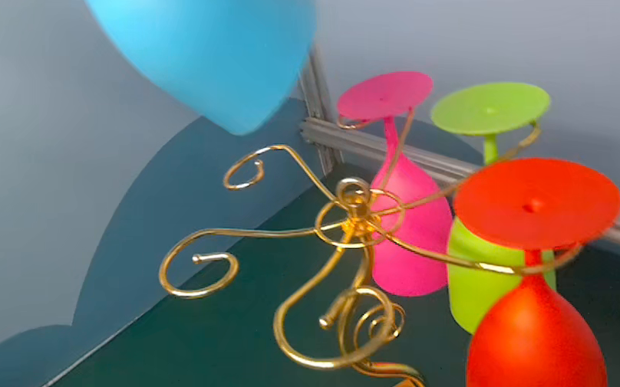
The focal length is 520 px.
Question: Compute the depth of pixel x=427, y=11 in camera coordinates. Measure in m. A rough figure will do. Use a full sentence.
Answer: Pixel x=427, y=11 is at a depth of 0.72 meters.

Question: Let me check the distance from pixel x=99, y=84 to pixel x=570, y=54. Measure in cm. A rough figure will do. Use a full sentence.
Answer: Measured in 3D, the distance from pixel x=99, y=84 to pixel x=570, y=54 is 62 centimeters.

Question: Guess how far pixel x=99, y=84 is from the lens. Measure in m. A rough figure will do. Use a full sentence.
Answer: The distance between the lens and pixel x=99, y=84 is 0.75 meters.

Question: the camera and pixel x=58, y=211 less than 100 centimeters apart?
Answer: yes

